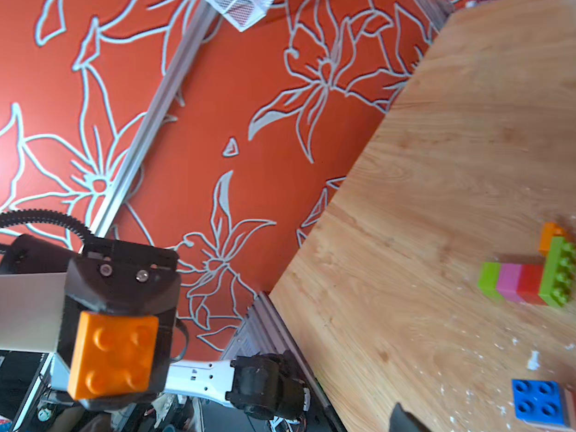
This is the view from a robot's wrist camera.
> Suppose a robot must pull the blue brick located at (x=541, y=407), not push it, so it ends up further off-centre in the image. Which side of the blue brick located at (x=541, y=407) should the gripper hold, right or left? Return JSON.
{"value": "right"}
> If a plan requires the lime green brick located at (x=559, y=272) to be right of the gripper in the camera view, is that requirement met? Return JSON.
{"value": "yes"}
> If this photo were flipped upside down, would the blue brick located at (x=541, y=407) appear above the lime green brick located at (x=559, y=272)? Return JSON.
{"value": "yes"}
> With a dark bar growing down from the image's top, would the blue brick located at (x=541, y=407) stay uncovered longer than the lime green brick located at (x=559, y=272)? Return JSON.
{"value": "yes"}
